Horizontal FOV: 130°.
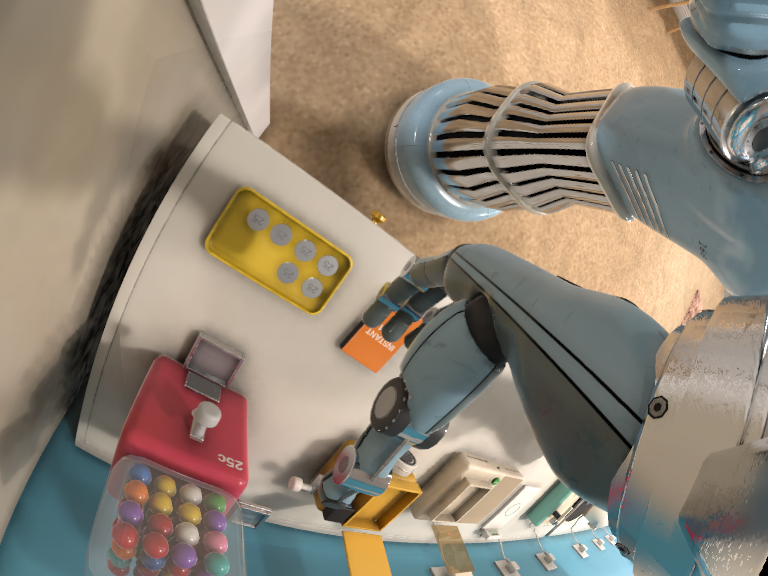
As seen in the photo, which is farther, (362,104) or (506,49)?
(506,49)

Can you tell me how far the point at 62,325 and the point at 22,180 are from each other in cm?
23.5

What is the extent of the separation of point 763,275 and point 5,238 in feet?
2.292

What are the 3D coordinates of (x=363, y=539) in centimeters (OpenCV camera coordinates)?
(-3.1, 37.7, 41.0)

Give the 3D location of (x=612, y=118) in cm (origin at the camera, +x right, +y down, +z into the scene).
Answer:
(35.5, -26.3, 39.6)

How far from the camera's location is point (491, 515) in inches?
28.19

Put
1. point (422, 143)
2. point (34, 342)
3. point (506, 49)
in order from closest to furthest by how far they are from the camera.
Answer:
point (34, 342)
point (422, 143)
point (506, 49)

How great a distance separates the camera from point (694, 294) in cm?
240.3

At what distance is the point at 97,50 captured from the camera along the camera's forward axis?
9.7 cm

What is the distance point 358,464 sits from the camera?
120 mm

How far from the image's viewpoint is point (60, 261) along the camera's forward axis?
190 mm

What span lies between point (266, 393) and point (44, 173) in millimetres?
349

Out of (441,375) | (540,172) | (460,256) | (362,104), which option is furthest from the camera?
(362,104)

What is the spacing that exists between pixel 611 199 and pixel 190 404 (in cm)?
69.0

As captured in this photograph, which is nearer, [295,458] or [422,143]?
[295,458]

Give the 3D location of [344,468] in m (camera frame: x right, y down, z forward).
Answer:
(-0.016, 0.073, 0.123)

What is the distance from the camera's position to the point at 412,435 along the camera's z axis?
0.115 metres

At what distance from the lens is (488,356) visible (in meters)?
0.103

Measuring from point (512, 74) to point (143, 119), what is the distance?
1392 millimetres

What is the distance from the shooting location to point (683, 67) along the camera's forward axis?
58.45 inches

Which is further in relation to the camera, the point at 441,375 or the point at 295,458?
the point at 295,458

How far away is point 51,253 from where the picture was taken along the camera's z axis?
169 millimetres

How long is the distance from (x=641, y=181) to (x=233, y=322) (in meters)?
0.582
